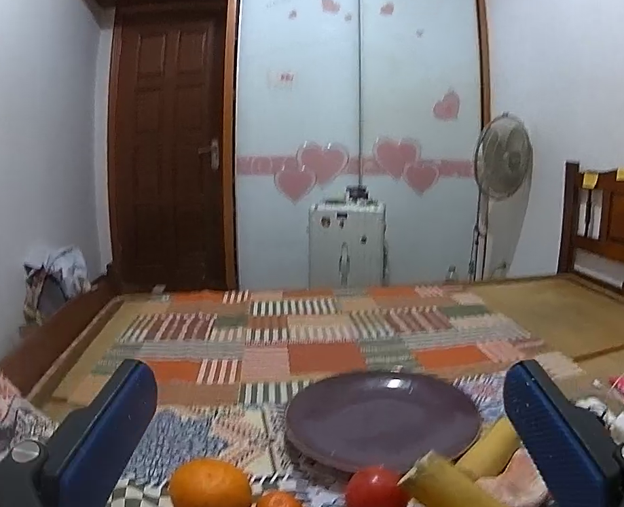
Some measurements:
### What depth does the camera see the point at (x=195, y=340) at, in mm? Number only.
1082

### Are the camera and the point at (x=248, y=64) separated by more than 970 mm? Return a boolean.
true

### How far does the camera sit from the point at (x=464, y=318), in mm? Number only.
1227

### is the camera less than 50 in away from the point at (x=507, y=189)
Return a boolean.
false

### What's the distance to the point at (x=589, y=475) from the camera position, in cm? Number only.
6.5

